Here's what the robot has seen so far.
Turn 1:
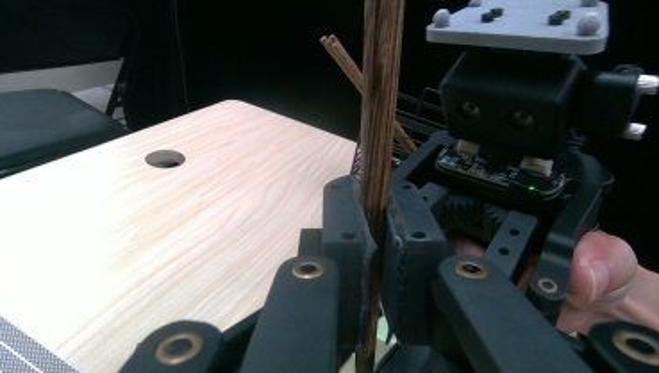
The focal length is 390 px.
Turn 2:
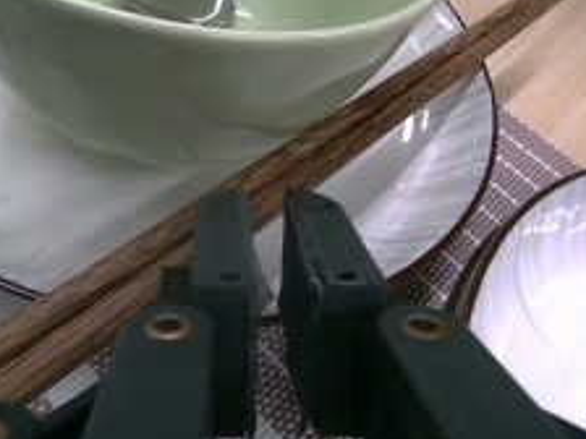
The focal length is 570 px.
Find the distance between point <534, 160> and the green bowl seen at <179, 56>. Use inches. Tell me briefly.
Close to 6.3 inches.
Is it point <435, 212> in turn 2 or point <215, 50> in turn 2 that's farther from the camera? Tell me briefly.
Point <435, 212> in turn 2 is the more distant one.
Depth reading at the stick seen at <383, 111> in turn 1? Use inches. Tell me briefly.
I'd say 3.3 inches.
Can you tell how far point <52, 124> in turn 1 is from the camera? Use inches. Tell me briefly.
Point <52, 124> in turn 1 sits about 38.0 inches away.
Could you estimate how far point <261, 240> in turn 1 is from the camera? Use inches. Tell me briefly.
16.1 inches or so.
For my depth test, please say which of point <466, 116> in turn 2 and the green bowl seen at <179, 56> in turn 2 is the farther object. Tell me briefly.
That's point <466, 116> in turn 2.
